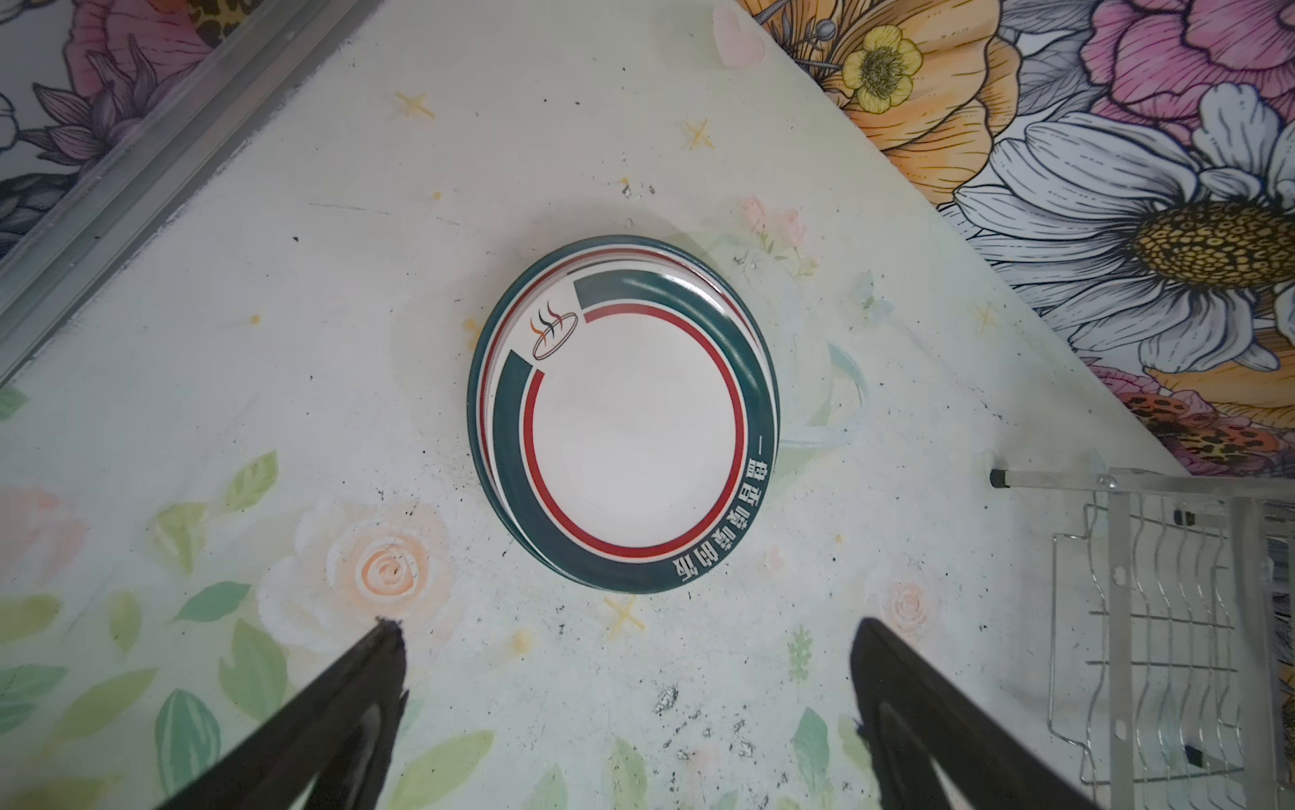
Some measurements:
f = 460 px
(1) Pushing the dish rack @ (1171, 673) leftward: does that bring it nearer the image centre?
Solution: yes
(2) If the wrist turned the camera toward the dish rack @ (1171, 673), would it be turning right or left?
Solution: right
